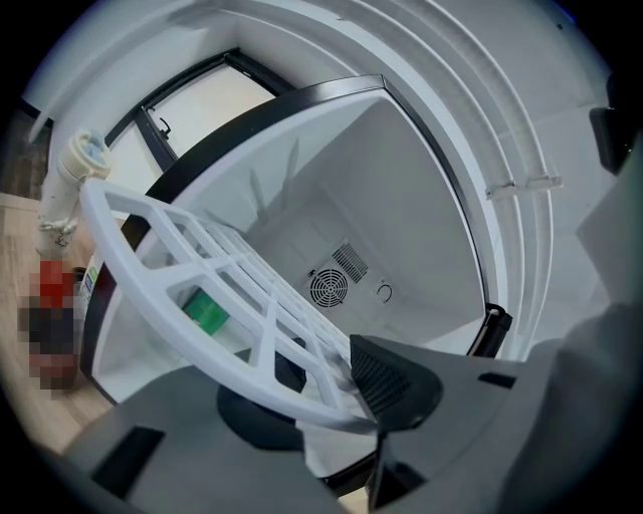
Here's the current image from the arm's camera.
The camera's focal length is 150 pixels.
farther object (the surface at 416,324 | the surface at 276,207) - The surface at 416,324
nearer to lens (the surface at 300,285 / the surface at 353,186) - The surface at 353,186
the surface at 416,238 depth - 8.3 inches
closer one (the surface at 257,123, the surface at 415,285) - The surface at 257,123
